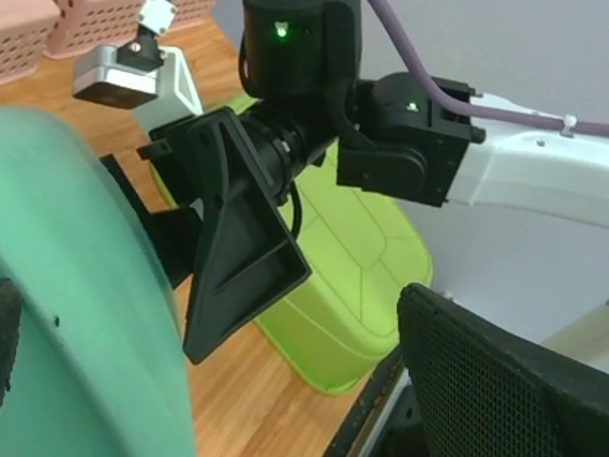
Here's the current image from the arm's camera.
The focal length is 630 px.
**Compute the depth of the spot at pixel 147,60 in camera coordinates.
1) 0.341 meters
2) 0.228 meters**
1

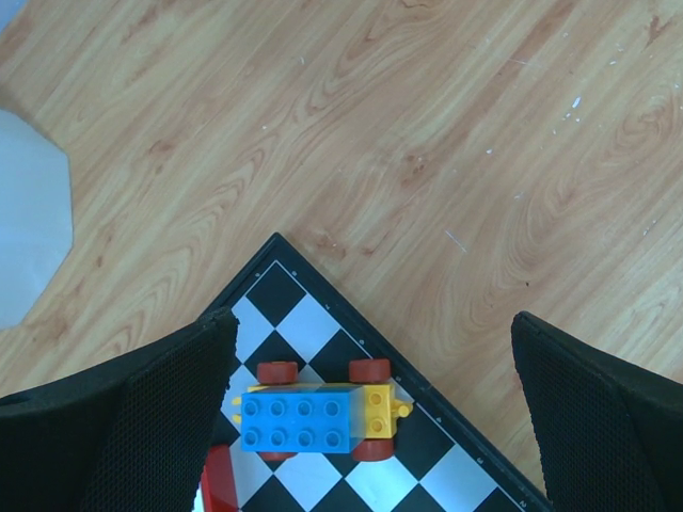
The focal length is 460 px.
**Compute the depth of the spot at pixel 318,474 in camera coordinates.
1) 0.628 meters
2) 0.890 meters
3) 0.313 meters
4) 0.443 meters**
3

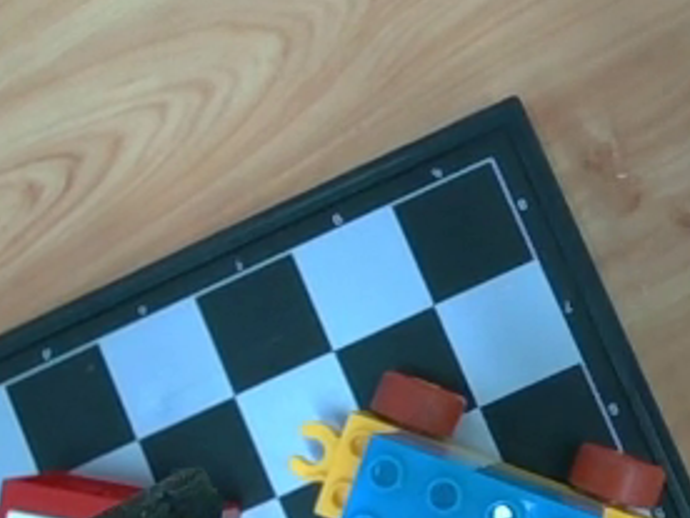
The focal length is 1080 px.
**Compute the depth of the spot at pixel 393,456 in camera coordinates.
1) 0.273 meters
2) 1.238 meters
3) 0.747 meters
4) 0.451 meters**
1

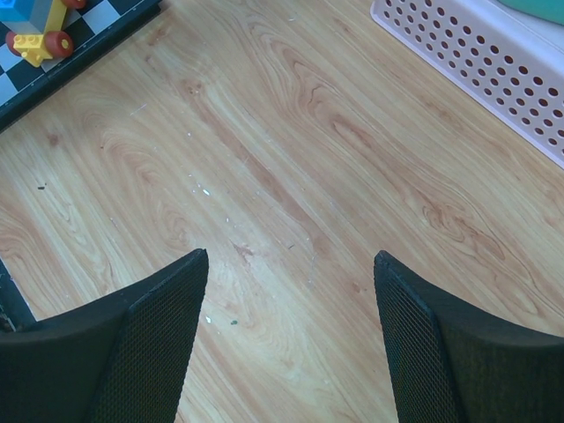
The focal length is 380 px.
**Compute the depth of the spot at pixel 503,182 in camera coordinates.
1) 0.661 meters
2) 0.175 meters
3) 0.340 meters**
3

